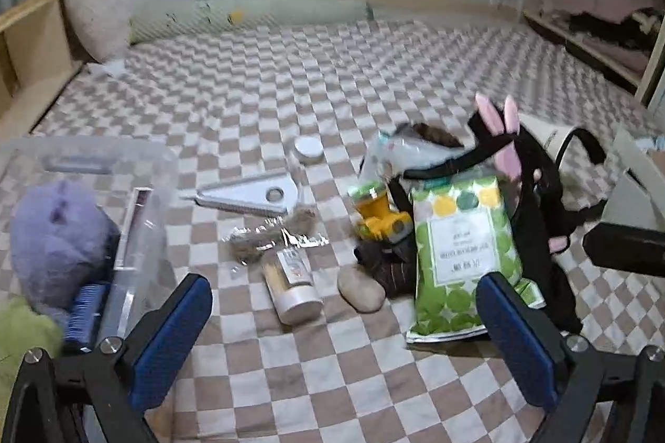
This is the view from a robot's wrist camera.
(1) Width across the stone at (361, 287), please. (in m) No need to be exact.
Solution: 0.04 meters, roughly.
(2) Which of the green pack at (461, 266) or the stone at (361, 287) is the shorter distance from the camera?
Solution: The green pack is in front.
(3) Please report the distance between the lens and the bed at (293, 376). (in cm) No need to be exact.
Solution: 28 centimeters or so.
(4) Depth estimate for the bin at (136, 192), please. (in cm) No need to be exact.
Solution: It's roughly 23 centimeters from the lens.
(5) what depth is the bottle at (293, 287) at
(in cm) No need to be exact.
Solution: That's 33 centimeters.
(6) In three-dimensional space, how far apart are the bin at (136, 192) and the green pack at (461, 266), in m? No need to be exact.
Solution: My estimate is 0.31 meters.
